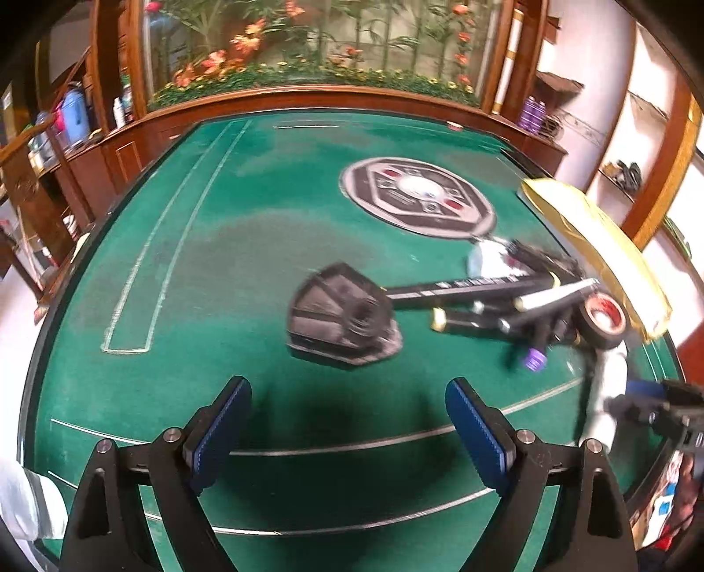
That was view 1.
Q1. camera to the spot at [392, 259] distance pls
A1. ~21.9cm

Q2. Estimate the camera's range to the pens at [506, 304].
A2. ~17.7cm

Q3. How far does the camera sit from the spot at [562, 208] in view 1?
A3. ~29.7cm

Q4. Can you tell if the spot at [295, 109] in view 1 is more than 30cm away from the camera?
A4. Yes

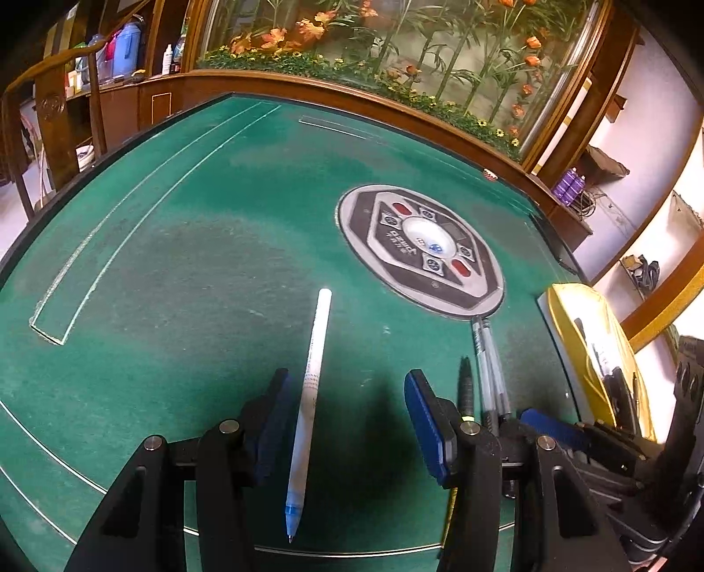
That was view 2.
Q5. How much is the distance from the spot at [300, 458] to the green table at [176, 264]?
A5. ~14.6cm

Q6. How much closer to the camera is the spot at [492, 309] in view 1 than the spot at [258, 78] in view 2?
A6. 65.1cm

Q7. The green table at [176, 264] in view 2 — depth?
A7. ~15.8cm

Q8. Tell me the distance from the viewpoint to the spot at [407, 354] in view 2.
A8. ~17.1cm

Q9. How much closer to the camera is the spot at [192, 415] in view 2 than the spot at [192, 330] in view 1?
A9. 5.4cm

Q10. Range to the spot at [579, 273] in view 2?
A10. ~39.9cm

